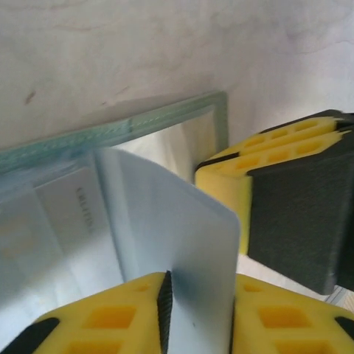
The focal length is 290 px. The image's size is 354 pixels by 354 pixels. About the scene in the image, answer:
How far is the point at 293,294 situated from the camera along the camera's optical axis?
0.070 metres

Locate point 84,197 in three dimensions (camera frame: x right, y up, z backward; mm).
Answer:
(-33, -8, -107)

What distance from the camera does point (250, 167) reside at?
107mm

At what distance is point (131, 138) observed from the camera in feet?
0.378

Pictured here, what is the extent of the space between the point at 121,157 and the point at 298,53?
5.60 inches

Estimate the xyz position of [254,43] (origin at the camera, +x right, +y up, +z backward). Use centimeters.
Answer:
(4.0, 6.9, -14.6)

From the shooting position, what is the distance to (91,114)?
101 mm

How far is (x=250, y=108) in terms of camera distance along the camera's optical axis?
0.161m

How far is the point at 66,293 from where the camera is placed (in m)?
0.114

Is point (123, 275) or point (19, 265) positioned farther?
point (123, 275)

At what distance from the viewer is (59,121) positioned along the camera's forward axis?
0.311 feet

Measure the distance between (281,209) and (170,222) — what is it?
1.57 inches

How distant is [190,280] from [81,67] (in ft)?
0.243

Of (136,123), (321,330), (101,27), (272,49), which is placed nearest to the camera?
(321,330)

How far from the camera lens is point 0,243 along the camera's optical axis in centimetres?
9.3

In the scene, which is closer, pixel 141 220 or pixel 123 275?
pixel 141 220
